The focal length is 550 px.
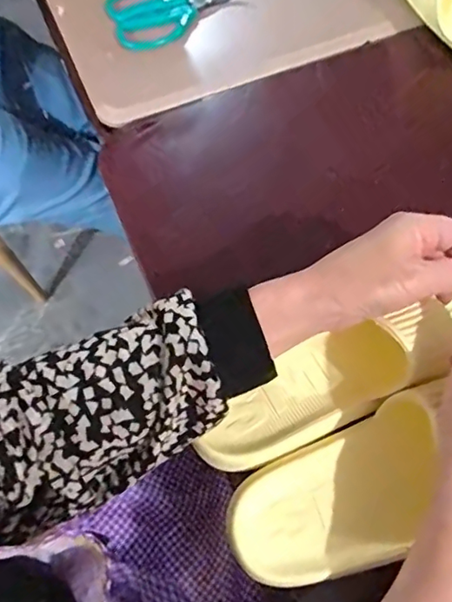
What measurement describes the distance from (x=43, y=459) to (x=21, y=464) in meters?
0.014

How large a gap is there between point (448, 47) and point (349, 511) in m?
0.492

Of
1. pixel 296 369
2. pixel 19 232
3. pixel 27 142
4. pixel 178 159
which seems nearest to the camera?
pixel 296 369

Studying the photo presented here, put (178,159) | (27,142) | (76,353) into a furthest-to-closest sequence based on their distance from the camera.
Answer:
(27,142), (178,159), (76,353)

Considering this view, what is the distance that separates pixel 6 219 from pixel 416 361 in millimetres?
777

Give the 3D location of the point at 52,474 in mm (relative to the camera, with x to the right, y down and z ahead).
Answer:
(-106, 108, 342)

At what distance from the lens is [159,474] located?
0.618 meters

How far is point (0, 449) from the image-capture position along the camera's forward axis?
310 millimetres

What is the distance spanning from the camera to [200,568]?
23.09 inches

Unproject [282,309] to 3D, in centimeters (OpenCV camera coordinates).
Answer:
(3.6, 0.6, 34.1)

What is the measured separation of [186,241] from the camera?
54.1cm

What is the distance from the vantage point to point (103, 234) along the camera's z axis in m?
1.428

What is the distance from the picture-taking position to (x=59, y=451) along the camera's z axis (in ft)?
1.108

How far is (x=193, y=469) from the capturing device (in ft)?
2.103

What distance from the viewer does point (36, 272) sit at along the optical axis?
1.419 m

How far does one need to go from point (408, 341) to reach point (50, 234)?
1200mm

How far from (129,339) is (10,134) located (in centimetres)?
68.5

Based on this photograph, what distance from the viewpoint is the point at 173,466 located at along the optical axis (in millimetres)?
631

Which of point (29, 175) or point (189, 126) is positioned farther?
point (29, 175)

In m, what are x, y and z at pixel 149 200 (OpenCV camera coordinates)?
(-0.072, -0.096, 0.542)

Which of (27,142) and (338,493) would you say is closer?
(338,493)

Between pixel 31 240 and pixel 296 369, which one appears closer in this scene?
pixel 296 369

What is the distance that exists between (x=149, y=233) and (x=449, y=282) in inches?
11.71
